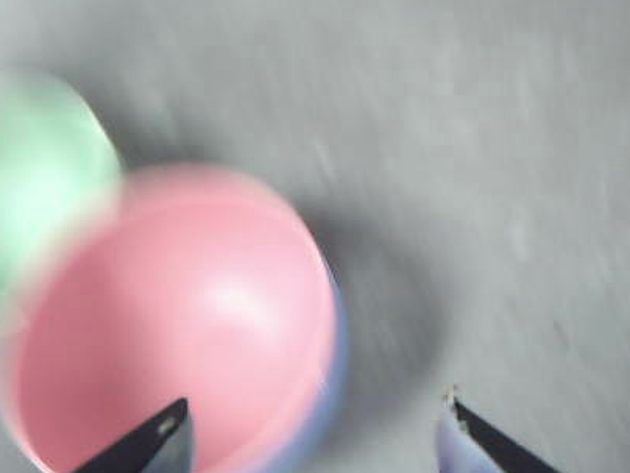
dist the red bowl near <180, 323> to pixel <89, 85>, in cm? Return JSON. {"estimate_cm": 21.2}
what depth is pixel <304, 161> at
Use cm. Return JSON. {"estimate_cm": 42.6}
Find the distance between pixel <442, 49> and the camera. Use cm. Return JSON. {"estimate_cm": 43.4}
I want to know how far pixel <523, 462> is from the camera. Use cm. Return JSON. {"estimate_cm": 10.2}
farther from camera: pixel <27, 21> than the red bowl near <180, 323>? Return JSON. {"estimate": true}
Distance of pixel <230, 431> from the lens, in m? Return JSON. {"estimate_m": 0.348}
